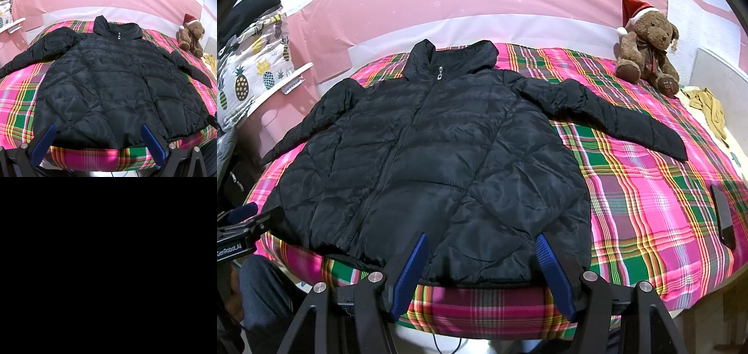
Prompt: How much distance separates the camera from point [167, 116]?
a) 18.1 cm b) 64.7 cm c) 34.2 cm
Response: a)

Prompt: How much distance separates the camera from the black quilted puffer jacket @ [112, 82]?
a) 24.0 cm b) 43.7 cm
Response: a)

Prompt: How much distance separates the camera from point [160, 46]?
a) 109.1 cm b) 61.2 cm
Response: b)

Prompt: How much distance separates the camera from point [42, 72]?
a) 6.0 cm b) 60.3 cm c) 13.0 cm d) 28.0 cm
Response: d)

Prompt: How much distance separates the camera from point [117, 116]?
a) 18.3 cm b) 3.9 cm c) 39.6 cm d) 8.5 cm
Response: a)

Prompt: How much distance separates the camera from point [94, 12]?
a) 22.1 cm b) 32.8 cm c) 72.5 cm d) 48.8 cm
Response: c)

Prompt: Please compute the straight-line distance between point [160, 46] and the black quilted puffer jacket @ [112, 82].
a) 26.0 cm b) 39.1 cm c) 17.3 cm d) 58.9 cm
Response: d)

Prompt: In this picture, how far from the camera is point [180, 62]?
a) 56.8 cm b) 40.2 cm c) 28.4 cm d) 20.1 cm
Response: b)

